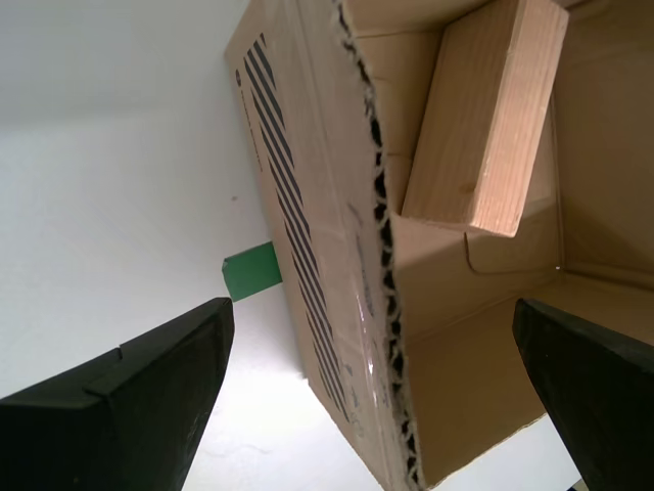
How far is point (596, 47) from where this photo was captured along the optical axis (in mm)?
259

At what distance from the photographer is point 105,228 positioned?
195 millimetres

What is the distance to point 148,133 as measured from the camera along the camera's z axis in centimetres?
19.5

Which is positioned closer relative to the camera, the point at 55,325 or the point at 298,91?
the point at 298,91

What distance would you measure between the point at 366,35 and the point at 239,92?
8.6 cm

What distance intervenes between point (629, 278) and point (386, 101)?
0.214 metres

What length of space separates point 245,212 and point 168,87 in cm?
7.2

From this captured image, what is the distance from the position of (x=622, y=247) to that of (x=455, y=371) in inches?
6.31

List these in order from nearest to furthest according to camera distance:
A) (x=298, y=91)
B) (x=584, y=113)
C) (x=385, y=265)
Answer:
1. (x=385, y=265)
2. (x=298, y=91)
3. (x=584, y=113)

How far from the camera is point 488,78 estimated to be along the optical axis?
205 mm

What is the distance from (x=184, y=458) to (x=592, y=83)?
319 mm

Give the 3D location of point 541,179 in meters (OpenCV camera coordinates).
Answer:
(0.158, -0.055, 0.305)

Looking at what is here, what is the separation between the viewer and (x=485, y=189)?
0.200 m

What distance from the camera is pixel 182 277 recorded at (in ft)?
0.698

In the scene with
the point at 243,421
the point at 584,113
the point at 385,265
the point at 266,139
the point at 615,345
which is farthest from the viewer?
the point at 584,113

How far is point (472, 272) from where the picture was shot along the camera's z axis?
291 millimetres

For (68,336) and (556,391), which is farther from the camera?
(68,336)

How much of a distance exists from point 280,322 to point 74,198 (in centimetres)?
12.5

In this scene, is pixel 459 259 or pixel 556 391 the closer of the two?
pixel 556 391

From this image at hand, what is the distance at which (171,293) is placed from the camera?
212mm

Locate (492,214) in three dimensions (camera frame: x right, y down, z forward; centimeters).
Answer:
(8.0, -1.9, 20.4)

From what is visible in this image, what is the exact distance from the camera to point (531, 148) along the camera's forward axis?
21.0 centimetres

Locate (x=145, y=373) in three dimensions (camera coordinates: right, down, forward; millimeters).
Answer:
(-32, 20, 66)
